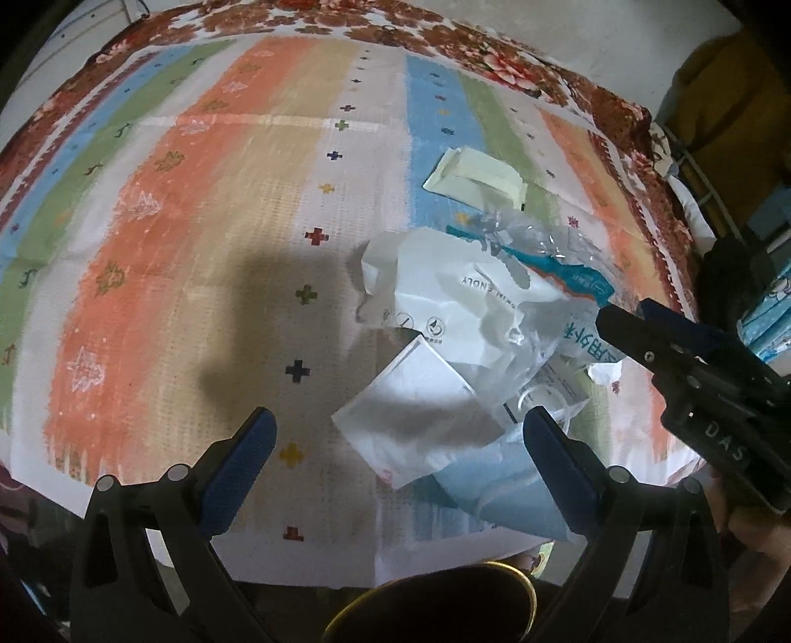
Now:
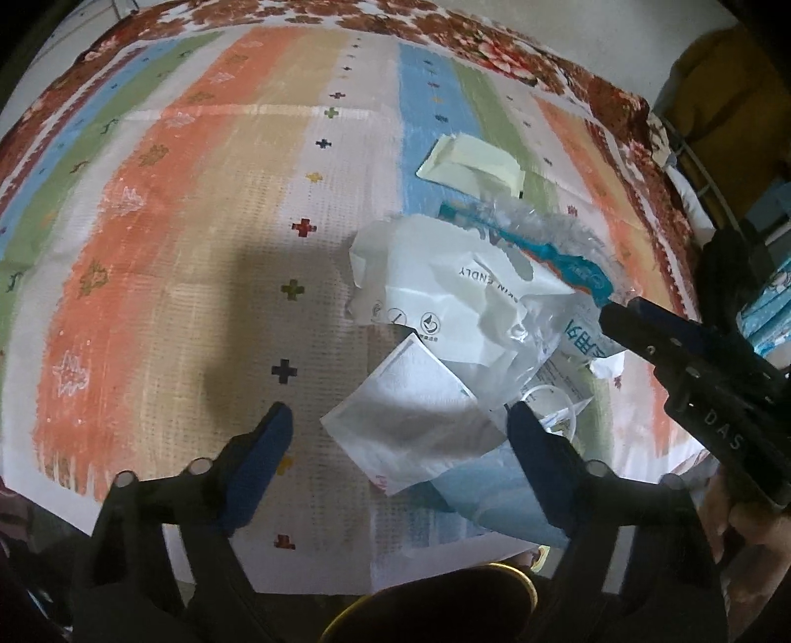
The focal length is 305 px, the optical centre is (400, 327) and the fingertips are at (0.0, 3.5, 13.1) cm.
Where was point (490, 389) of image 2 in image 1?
[489, 388]
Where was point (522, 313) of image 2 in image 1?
[519, 319]
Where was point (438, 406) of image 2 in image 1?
[442, 403]
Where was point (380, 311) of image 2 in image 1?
[389, 316]
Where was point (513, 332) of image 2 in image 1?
[510, 335]
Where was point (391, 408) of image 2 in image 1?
[398, 405]
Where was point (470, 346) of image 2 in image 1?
[472, 348]
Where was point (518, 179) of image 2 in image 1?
[520, 192]
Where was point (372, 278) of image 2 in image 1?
[382, 285]
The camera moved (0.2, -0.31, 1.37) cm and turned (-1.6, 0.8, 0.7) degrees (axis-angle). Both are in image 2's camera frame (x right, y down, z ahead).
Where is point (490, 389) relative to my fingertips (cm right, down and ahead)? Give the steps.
Match in image 1: (489, 388)
Lens distortion: small
With the camera's turn undone = (489, 388) rotated by (1.6, -0.8, -0.7) degrees = (485, 378)
Shift in y = 378 - 389 = -11 px
Pixels from centre = 378 - 327 = 51 px
Depth = (focal length * move down - pixels from centre * move ahead) / shift = (305 * (-0.31) - 51 * 1.37) / (-11) = (-94.55 - 69.87) / (-11) = -164.42 / (-11) = 14.9 cm
Right of the camera ~ 4.6 cm
Down from the camera ~ 3.2 cm
Offset = (right, down, depth) - fingertips = (4.6, 3.2, 14.9) - (0.0, 3.5, 13.1) = (4.6, -0.3, 1.8) cm
Would closing now pinch that exact spot? no
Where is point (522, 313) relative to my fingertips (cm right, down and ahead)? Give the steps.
Match in image 1: (519, 319)
Lens distortion: small
With the camera's turn undone = (519, 319) rotated by (1.6, -0.8, -0.7) degrees = (514, 309)
Shift in x = 514 - 522 = -8 px, too small to triangulate
Estimated depth ~ 13.7 cm
Right of the camera ~ 5.9 cm
Down from the camera ~ -0.7 cm
Offset = (right, down, depth) - fingertips = (5.9, -0.7, 13.7) - (0.0, 3.5, 13.1) = (5.9, -4.2, 0.6) cm
Would closing now pinch that exact spot? no
